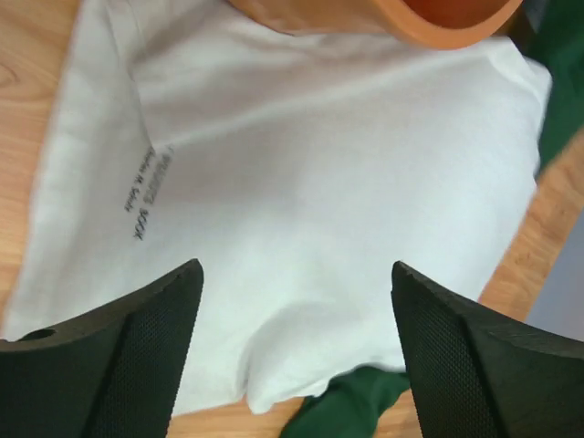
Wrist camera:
Q1. Can you see whether pixel column 93, row 97 or pixel column 361, row 404 is farther from the camera?
A1. pixel column 361, row 404

Q2. Estimate the camera's range to pixel column 147, row 115. (in inches) Round it.
A2. 10 in

Q3. What's the distance from my viewpoint to pixel column 57, row 141, in inches? Round it.
A3. 9 in

